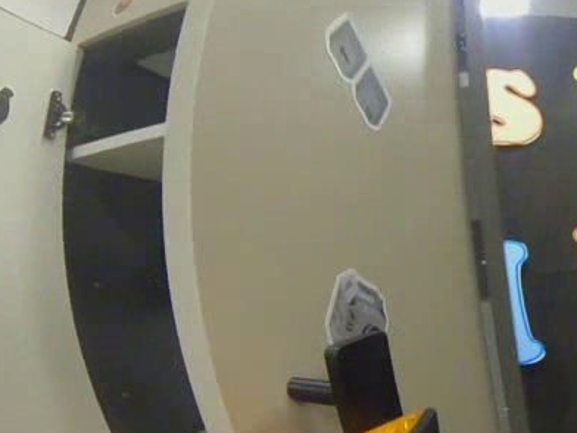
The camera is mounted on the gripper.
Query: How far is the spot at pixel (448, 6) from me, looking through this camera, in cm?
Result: approximately 33.8 centimeters
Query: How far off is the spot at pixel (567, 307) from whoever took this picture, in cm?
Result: approximately 82.3 centimeters
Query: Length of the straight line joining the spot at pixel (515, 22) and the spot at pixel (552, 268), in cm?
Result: approximately 78.3 centimeters
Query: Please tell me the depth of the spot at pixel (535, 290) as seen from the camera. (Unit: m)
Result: approximately 0.841 meters
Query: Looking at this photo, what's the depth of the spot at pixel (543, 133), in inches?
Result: approximately 37.0 inches
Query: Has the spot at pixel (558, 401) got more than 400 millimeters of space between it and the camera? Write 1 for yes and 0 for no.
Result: 1
